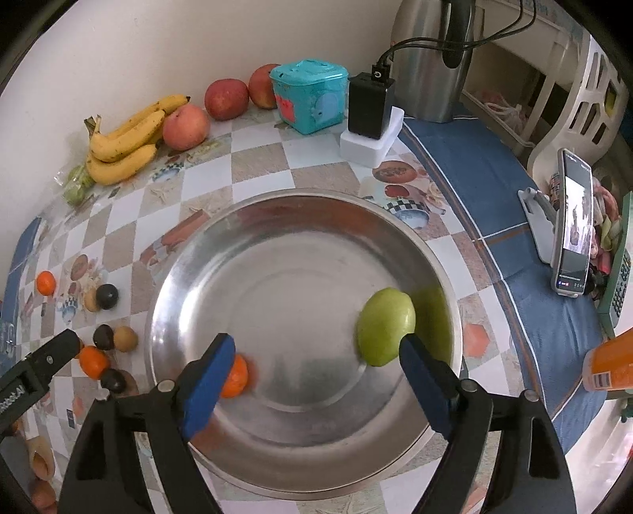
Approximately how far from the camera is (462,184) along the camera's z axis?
24.0 centimetres

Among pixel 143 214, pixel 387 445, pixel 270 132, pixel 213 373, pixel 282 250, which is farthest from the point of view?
pixel 270 132

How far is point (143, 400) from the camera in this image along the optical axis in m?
0.060

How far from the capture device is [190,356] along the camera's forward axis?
17.6cm

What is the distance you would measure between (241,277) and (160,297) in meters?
0.073

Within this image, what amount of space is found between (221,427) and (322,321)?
0.119 metres

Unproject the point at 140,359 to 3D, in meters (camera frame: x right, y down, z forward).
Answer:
(-0.168, 0.085, 0.179)

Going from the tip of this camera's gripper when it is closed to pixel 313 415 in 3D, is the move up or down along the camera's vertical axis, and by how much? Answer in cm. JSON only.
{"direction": "down", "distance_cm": 7.0}

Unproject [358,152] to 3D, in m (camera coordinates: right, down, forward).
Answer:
(0.048, -0.132, 0.244)

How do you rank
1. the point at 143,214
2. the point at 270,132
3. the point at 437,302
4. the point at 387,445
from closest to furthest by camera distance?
the point at 387,445 → the point at 437,302 → the point at 143,214 → the point at 270,132

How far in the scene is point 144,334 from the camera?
0.155m

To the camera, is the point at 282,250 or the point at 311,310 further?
the point at 282,250

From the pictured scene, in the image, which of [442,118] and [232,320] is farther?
[442,118]

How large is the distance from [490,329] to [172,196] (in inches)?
14.68

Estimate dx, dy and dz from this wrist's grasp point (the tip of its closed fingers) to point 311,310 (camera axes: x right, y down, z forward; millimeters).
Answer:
(-4, -6, 63)

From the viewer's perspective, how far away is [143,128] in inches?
9.79

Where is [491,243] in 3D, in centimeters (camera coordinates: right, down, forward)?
(18.7, -3.0, 20.6)

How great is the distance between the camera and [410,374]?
0.094 m

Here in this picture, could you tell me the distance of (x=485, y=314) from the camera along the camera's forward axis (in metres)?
0.177

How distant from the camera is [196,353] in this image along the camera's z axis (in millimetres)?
178

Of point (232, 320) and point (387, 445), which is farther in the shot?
point (232, 320)

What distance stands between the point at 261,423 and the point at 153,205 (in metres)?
0.276

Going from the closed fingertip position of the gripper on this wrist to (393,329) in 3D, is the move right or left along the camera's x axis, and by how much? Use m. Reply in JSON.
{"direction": "right", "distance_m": 0.049}

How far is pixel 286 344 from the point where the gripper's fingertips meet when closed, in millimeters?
61

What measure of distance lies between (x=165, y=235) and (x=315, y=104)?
231 millimetres

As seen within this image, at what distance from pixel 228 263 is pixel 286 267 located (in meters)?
0.053

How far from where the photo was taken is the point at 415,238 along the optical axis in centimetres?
17.6
